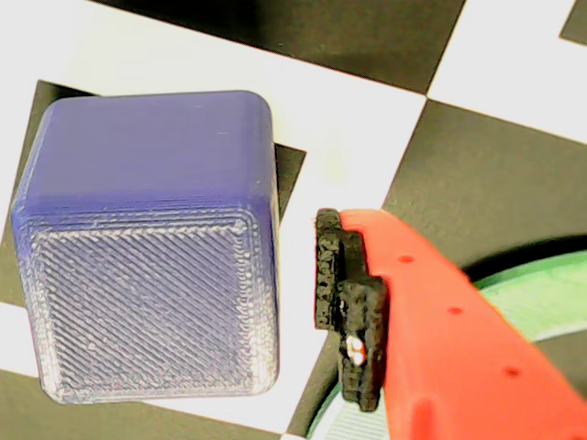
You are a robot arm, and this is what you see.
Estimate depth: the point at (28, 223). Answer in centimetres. 6.3
